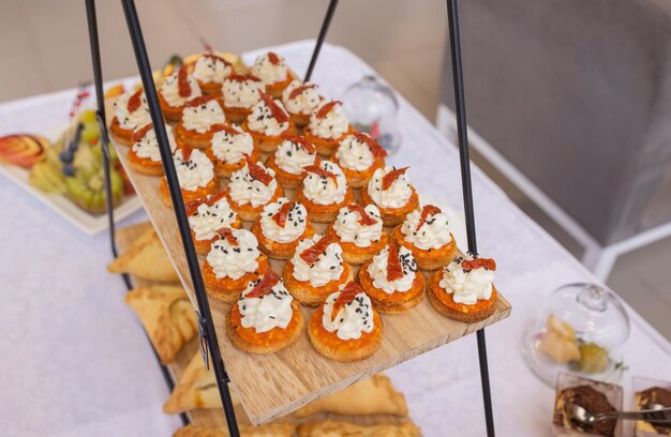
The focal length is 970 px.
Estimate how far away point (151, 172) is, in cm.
73.5
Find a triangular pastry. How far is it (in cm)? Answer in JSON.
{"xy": [360, 400], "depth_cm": 77.3}
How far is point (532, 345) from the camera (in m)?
0.848
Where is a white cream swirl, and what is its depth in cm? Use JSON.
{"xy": [319, 266], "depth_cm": 66.0}
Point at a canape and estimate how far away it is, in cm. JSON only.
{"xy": [265, 317], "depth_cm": 61.1}
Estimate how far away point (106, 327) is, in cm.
88.0
